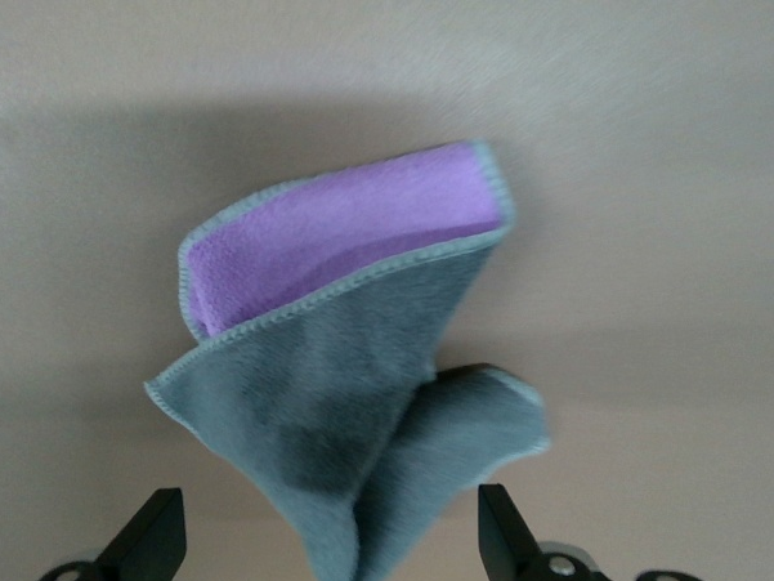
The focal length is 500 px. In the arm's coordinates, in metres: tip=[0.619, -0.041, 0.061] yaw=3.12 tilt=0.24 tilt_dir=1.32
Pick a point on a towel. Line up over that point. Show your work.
Towel: at (325, 284)
Where the gripper would land: (341, 439)
Gap right in the picture ≈ -0.008 m
Gap up in the picture ≈ 0.054 m
Picture right, in the arm's axes = (cos(yaw), sin(yaw)) = (cos(3.12), sin(3.12)) = (-1.000, 0.022)
Picture up, in the arm's axes = (-sin(yaw), cos(yaw)) = (-0.022, -1.000)
Move = gap right × picture right + gap up × picture up = -0.008 × (-1.000, 0.022) + 0.054 × (-0.022, -1.000) = (0.007, -0.054) m
Target = tip + move = (0.619, -0.041) + (0.007, -0.054) = (0.626, -0.095) m
Distance to move = √(0.007² + (-0.054)²) = 0.054 m
Already lined up (within 0.02 m)? 0.054 ≥ 0.02, so no
